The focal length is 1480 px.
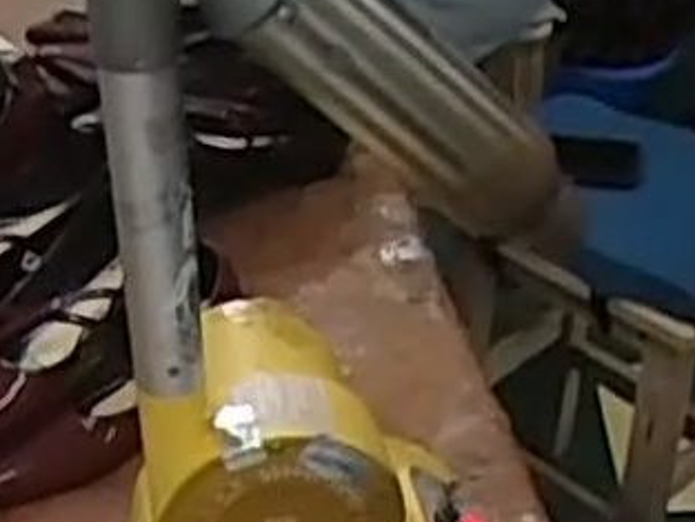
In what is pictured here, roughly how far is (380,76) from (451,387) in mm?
471

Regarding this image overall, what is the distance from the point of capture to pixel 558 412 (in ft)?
6.190

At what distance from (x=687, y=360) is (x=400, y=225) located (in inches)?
16.29

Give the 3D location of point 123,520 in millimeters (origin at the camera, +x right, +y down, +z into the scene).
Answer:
(-148, 172, 965)

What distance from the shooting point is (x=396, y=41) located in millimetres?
656

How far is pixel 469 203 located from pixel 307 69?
0.350 feet

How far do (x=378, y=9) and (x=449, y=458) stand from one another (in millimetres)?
415

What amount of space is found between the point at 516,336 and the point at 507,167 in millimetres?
1108

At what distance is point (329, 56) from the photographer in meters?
0.631

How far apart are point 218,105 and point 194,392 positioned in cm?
51.1

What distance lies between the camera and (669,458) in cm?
163.0

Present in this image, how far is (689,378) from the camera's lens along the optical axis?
5.086 ft

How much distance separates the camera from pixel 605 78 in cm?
247.1

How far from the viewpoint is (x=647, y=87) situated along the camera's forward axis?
2.557 metres

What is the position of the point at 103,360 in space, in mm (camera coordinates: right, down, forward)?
(-171, 70, 1027)

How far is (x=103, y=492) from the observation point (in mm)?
986

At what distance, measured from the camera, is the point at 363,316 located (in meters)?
1.115

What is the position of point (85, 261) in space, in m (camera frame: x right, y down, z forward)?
(-0.193, 0.000, 1.081)
